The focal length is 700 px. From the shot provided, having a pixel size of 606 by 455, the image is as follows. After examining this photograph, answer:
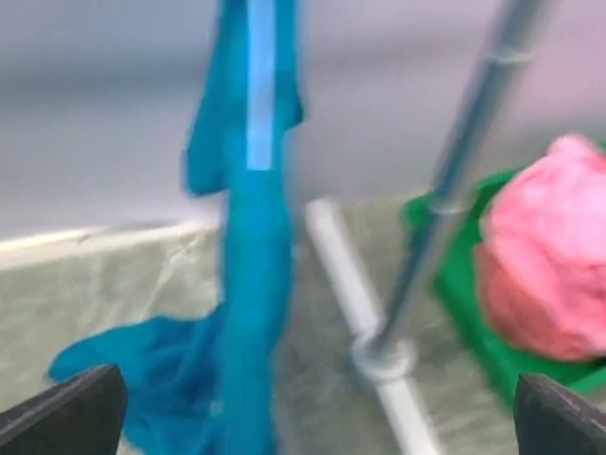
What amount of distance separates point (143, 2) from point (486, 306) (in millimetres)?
423

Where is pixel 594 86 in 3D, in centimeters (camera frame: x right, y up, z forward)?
(32.0, 15.4, 76.2)

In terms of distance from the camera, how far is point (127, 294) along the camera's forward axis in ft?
2.229

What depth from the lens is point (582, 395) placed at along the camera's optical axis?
0.662 m

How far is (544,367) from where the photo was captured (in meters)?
0.671

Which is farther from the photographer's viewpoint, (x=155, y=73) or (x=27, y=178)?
(x=27, y=178)

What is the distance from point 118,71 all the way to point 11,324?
25.1 cm

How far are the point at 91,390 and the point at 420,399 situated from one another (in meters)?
0.549

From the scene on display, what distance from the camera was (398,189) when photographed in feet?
2.641

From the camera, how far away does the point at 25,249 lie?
69.7 centimetres

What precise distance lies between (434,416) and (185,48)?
390 mm

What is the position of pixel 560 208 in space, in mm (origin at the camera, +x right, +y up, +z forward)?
(265, 19, 705)

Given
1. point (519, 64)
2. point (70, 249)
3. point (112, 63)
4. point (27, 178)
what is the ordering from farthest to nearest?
point (70, 249) > point (27, 178) > point (112, 63) > point (519, 64)

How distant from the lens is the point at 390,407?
2.011 ft

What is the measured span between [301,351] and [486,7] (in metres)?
0.355

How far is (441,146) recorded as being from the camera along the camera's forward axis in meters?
0.769

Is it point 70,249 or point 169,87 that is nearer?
point 169,87

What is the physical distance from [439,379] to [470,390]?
31mm

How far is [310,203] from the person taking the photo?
0.766m

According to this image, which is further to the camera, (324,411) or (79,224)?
(79,224)

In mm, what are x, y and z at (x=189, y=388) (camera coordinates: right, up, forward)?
(-99, -141, 605)

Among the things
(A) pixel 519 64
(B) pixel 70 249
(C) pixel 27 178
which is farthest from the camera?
(B) pixel 70 249

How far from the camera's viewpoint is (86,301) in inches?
26.36
